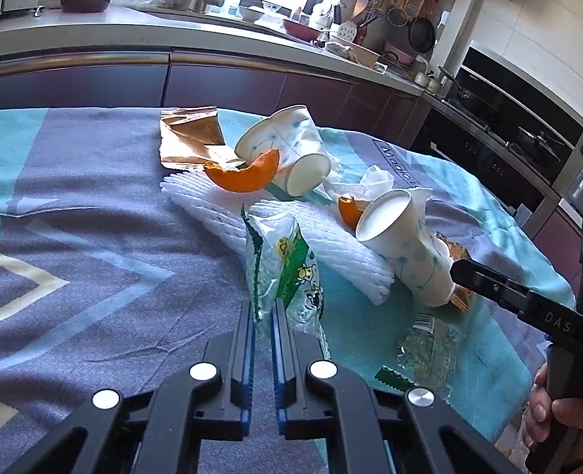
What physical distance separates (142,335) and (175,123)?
239mm

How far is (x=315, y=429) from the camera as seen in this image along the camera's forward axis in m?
0.067

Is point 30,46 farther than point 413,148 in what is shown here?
No

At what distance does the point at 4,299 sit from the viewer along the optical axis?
119mm

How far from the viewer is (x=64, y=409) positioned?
0.101 metres

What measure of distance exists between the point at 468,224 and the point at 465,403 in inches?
12.86

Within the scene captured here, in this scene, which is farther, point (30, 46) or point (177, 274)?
point (30, 46)

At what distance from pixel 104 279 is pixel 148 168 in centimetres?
12.9

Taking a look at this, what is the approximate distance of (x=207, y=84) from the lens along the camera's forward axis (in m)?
0.601

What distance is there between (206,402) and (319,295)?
0.305ft

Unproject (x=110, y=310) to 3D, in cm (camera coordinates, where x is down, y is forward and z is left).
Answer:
(4.1, 15.0, 9.8)

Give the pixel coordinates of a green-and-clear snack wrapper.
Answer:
(284, 266)

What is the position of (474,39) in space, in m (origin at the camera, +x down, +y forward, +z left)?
(-1.271, 1.526, -1.249)

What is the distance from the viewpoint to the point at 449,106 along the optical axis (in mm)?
1434

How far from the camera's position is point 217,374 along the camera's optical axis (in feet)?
0.240

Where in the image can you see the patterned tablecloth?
(53, 214)

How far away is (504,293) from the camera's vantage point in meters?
0.181

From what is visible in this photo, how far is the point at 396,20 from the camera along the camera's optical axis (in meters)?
1.660

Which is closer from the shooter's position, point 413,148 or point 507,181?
point 507,181
